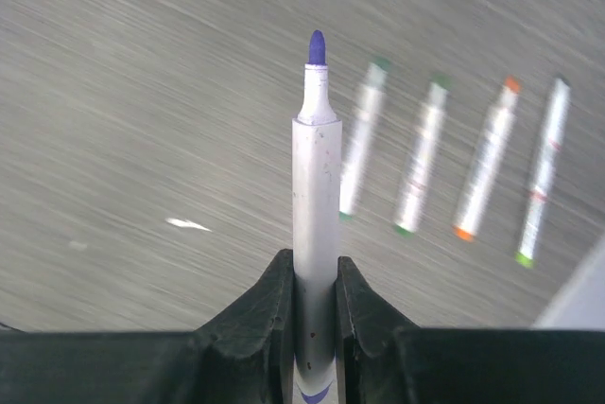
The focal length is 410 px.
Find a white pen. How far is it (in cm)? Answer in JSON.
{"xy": [316, 124], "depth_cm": 9.1}
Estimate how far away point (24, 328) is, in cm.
33.6
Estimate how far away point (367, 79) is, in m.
0.270
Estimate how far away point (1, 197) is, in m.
0.301
